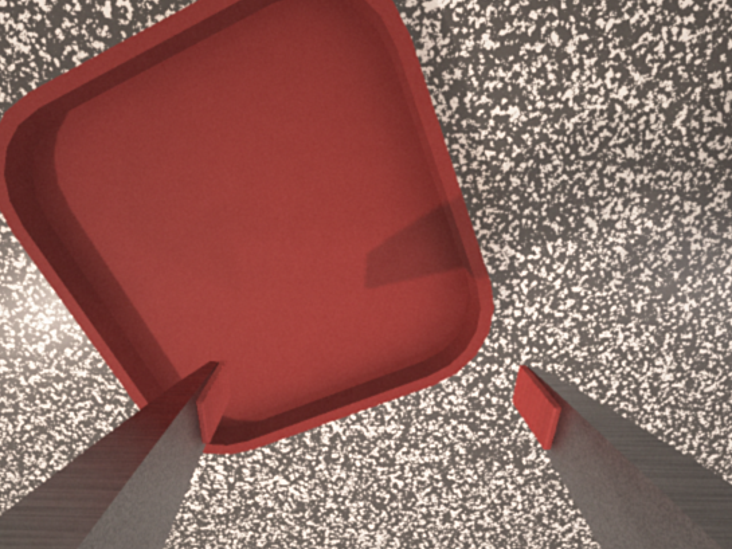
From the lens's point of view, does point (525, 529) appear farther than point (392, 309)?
Yes

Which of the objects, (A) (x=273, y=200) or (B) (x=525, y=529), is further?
(B) (x=525, y=529)

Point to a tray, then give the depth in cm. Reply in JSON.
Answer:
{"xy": [254, 204], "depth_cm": 15.1}

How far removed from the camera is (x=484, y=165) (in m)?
0.156

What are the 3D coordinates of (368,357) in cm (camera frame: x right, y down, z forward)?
(0.0, 4.2, 17.9)

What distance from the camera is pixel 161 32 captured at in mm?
118

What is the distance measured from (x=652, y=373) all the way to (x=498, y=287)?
9.9 cm

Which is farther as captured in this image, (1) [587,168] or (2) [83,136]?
(1) [587,168]

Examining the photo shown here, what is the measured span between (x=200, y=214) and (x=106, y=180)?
0.042 m

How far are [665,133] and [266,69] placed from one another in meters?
0.171

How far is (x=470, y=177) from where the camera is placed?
15.7 cm

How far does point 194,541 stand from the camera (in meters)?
0.215

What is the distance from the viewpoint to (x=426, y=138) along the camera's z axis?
13.7 centimetres

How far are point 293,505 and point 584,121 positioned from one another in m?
0.254

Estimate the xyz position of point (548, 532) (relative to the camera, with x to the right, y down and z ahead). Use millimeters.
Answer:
(113, 161, 228)

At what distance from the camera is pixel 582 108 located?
0.152 metres

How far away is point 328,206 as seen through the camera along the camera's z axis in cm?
15.4

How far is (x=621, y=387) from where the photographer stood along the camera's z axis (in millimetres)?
197
